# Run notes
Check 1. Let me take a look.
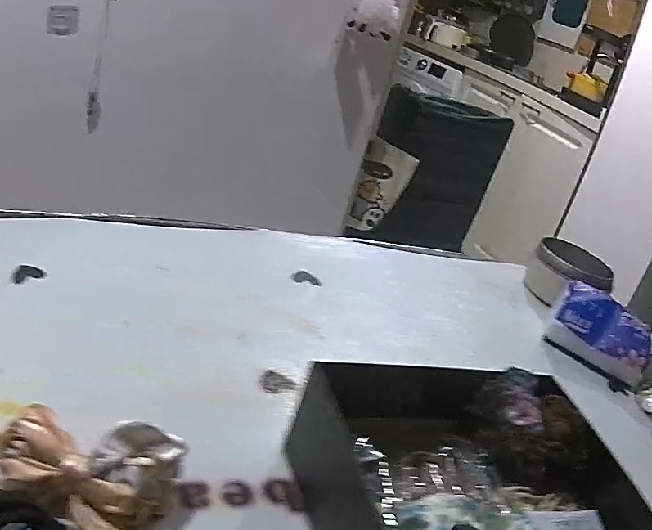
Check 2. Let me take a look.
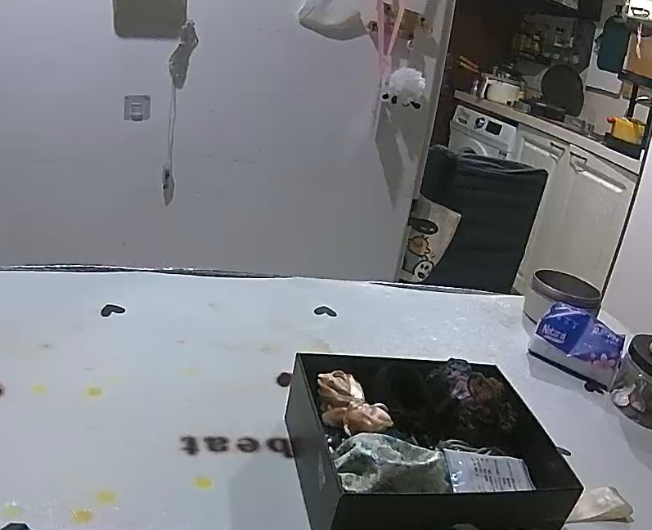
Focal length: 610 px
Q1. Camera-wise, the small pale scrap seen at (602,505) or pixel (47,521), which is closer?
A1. pixel (47,521)

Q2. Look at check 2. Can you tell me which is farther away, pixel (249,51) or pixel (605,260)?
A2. pixel (605,260)

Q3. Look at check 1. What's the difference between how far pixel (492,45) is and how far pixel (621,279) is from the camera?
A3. 43.3 inches

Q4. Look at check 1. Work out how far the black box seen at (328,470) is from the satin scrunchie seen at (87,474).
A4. 5.0 inches

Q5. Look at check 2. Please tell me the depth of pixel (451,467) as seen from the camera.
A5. 17.1 inches

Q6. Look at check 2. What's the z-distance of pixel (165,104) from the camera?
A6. 50.1 inches

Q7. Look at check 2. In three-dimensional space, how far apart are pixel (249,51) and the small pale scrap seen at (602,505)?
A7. 43.9 inches

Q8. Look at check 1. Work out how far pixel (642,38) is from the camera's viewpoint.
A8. 71.8 inches

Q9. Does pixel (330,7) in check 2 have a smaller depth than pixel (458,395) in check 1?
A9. no

